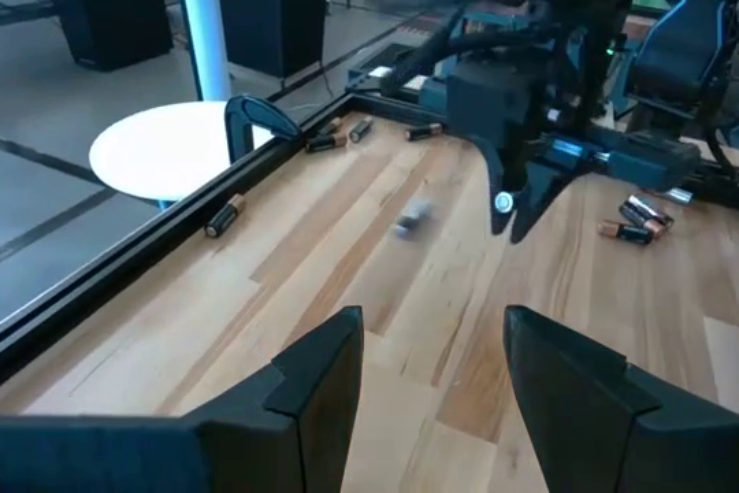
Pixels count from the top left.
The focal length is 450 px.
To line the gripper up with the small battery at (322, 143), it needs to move 0.098 m to the left.
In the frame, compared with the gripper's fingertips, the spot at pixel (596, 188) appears higher.
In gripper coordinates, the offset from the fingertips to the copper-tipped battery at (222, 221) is 0.160 m to the left, 0.048 m down and 0.260 m forward.
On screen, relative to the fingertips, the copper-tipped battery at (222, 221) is higher.
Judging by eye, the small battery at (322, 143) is 0.492 m from the camera.
